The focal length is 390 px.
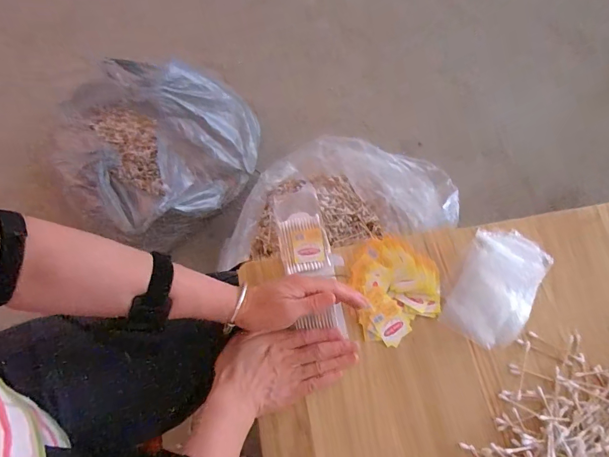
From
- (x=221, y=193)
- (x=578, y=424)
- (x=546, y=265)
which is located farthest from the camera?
(x=221, y=193)

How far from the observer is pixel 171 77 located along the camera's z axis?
0.844 metres

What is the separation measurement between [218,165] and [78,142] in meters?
0.367

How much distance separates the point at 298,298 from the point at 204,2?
96.5 cm

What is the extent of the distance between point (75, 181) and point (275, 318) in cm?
71.1

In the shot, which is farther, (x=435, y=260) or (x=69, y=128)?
(x=69, y=128)

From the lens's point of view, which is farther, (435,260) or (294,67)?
(294,67)

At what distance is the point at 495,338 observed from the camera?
448 millimetres

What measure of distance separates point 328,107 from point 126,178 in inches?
24.90

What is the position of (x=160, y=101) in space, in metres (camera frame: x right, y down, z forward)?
(-0.321, -0.283, 0.863)

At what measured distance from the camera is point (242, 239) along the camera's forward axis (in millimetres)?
894

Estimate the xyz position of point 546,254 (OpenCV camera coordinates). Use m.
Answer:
(0.311, 0.033, 0.497)

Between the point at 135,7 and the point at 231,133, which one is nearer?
the point at 231,133

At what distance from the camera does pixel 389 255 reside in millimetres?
479

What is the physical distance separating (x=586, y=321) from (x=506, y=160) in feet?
2.716

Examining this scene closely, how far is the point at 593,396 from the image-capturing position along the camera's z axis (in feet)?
1.419

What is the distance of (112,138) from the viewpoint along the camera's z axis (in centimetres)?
94.6

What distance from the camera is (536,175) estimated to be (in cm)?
117.2

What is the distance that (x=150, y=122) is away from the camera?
904 mm

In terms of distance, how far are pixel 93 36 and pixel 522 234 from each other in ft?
4.327

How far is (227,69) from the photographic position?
121.4cm

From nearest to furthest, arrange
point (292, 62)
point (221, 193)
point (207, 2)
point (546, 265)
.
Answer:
point (546, 265) → point (221, 193) → point (207, 2) → point (292, 62)

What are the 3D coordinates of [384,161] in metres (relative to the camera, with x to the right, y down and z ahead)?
(0.180, -0.149, 0.866)
